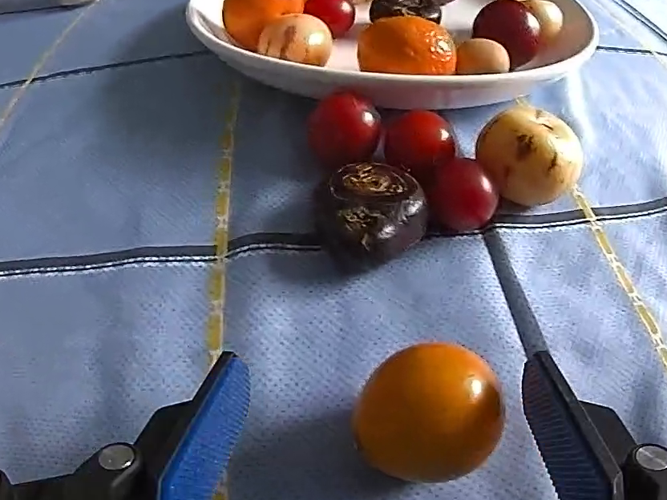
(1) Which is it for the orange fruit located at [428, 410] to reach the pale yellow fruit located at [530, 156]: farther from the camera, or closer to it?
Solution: farther
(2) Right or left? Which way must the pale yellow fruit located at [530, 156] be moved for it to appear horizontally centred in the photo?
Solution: left
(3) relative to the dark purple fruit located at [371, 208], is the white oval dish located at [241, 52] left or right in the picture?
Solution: left
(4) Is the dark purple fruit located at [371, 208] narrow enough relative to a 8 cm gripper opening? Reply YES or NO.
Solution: YES
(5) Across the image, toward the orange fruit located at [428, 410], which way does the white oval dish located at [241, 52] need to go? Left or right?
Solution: right
